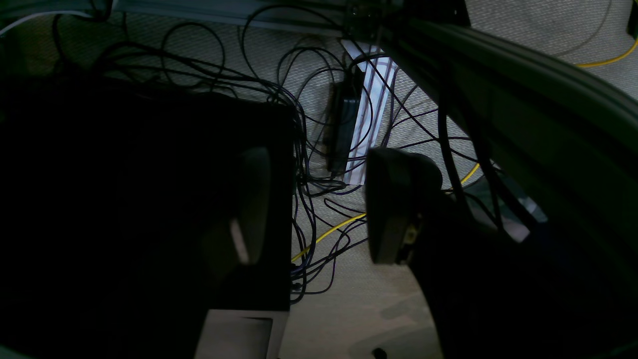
what depth is the metal frame rail at column 523, row 99 at
(in inches) No need to be exact. If something is missing from the image, reply none. Answer: 7 in
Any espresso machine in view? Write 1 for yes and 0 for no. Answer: 0
